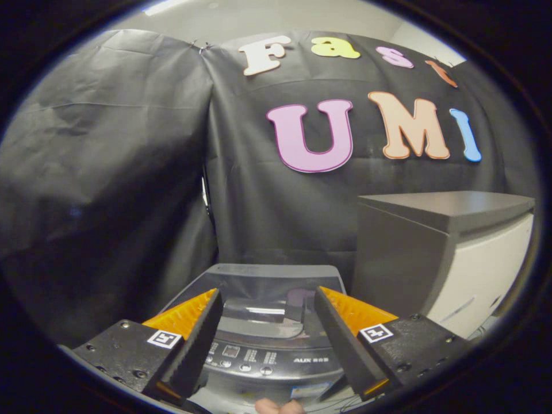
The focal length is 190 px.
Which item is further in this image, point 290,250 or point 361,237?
point 290,250

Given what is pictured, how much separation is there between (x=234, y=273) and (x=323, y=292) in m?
0.390

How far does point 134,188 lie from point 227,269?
1.193 ft

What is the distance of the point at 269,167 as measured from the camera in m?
0.665

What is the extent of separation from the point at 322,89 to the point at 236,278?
2.544 ft

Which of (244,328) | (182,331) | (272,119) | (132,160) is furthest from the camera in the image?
(272,119)

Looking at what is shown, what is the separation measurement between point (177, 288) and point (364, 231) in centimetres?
56.5

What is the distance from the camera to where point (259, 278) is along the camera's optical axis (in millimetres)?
440

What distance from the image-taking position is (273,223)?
67.5cm

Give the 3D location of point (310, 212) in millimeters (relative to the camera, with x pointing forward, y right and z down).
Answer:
(647, 121, 21)

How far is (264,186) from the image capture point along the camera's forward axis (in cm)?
67.1

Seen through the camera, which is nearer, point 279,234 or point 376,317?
point 376,317

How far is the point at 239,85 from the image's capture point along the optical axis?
0.629m

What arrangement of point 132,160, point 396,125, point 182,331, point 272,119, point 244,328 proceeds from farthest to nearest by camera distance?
point 272,119 → point 396,125 → point 132,160 → point 244,328 → point 182,331

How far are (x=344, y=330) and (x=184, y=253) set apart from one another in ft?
1.890

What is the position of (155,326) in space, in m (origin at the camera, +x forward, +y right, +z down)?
(0.069, -0.068, 0.078)

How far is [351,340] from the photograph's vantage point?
0.208 ft

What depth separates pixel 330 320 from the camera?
0.316ft

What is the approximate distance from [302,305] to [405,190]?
542mm

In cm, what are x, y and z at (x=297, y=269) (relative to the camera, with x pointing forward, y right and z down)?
(46.7, 5.8, 18.9)

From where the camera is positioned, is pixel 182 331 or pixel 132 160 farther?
pixel 132 160

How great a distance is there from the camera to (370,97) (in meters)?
0.500

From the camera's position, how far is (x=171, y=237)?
20.17 inches
